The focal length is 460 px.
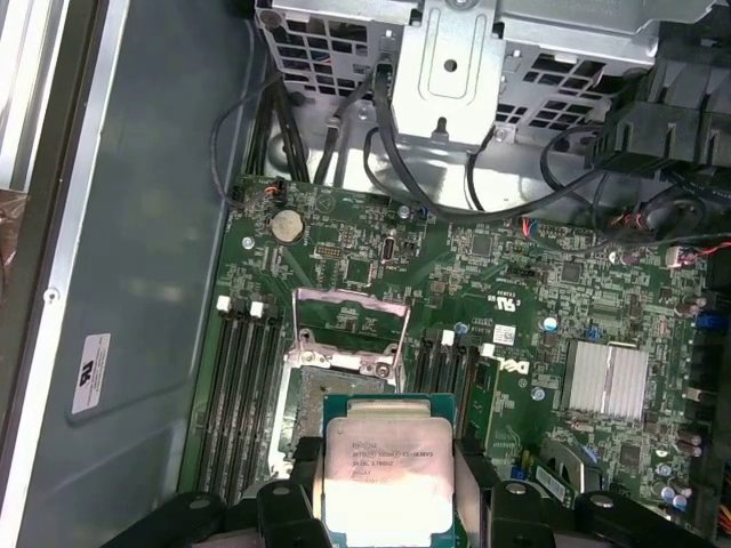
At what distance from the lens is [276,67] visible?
0.917 ft

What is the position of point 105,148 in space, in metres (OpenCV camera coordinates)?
(-0.084, -0.042, 0.146)

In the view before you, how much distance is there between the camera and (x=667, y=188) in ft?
0.88

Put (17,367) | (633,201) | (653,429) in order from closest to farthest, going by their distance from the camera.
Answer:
1. (17,367)
2. (653,429)
3. (633,201)

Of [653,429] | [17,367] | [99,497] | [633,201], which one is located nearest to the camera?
[17,367]

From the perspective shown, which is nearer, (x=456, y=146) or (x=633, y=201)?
(x=456, y=146)

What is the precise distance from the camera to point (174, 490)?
0.28m

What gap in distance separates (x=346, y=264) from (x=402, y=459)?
152 mm

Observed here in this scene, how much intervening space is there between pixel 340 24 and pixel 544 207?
0.17m

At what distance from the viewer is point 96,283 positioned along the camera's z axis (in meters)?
0.16

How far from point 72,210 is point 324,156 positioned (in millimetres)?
188

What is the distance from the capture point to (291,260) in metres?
0.29

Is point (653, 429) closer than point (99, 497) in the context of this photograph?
No

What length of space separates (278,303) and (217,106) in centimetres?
12.0

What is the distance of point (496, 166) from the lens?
30.2 cm

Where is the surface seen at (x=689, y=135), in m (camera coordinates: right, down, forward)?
(0.154, -0.068, 0.212)

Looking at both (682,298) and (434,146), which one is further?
(682,298)

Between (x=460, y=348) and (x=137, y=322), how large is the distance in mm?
177

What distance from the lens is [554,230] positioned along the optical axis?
28.6cm

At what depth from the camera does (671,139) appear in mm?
211

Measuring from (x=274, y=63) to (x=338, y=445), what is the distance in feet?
0.77

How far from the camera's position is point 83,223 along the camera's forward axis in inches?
5.57

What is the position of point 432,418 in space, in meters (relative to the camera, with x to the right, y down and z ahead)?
(0.024, 0.049, 0.159)
